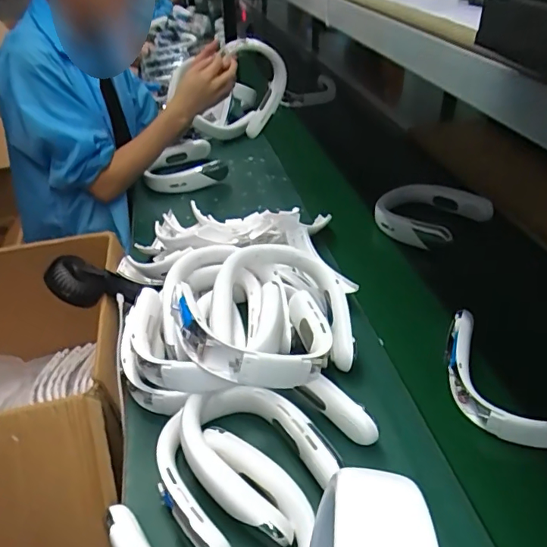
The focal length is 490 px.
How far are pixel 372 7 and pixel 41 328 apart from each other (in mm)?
905

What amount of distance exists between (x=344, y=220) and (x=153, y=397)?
606 mm

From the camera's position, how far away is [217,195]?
1.184 metres

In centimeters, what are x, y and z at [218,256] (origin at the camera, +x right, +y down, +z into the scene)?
(-9.0, -2.8, 80.4)

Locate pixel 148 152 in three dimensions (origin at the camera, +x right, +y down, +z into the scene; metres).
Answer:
(-0.315, -0.303, 1.224)

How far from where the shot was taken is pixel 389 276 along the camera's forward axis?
96.4cm

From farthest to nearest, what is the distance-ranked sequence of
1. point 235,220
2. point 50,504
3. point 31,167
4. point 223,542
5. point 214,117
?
1. point 214,117
2. point 31,167
3. point 235,220
4. point 50,504
5. point 223,542

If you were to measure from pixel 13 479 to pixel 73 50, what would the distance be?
972 mm

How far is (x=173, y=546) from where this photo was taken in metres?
0.538

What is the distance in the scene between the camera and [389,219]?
1.005 meters

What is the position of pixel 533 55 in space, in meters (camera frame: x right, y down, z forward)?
(0.158, -0.132, 0.304)

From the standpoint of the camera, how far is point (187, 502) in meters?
0.510

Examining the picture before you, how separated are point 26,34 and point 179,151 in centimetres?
47.0

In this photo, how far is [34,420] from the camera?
59.3 centimetres

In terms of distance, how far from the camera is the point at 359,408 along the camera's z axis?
613mm

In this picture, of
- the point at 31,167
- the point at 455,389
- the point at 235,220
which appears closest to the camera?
the point at 455,389

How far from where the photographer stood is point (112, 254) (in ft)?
2.987

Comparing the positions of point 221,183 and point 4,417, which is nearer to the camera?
point 4,417

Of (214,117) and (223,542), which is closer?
(223,542)

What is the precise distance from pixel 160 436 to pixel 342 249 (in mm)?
593

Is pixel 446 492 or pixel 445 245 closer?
pixel 446 492

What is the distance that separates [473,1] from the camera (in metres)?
0.529

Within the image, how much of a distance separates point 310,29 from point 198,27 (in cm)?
59.5
